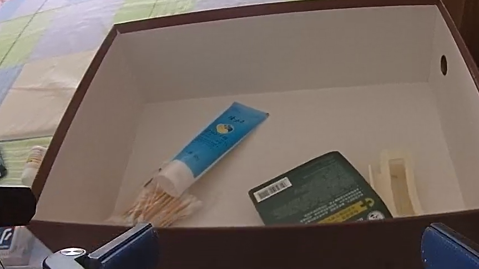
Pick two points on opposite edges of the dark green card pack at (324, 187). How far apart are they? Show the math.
Actual size ~ 10.4 cm
Edges: (249, 194), (369, 184)
Apparent size = sqrt((369 - 249)**2 + (194 - 184)**2) = 120 px
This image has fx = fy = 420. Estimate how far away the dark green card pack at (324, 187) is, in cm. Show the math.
Distance from the camera = focal length * actual size / apparent size = 420 * 10.4 / 120 = 36.4 cm
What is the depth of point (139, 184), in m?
0.409
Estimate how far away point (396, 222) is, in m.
0.222
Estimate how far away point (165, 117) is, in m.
0.473
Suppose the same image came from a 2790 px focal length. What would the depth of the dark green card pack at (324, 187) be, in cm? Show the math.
Distance from the camera = focal length * actual size / apparent size = 2790 * 10.4 / 120 = 241.8 cm
